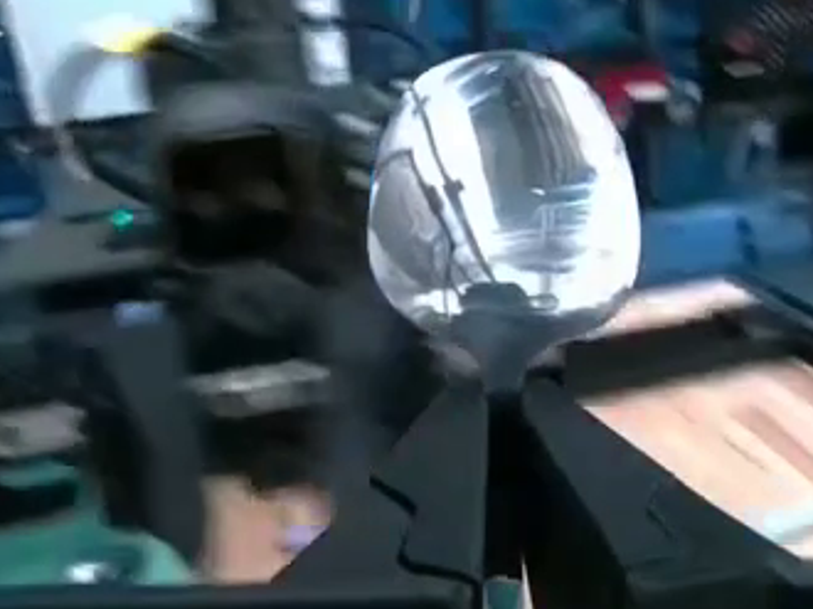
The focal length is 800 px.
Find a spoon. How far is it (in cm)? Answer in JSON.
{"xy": [503, 203], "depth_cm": 10.7}
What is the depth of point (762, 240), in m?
3.410
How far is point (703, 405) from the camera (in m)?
0.585
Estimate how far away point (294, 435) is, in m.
0.239
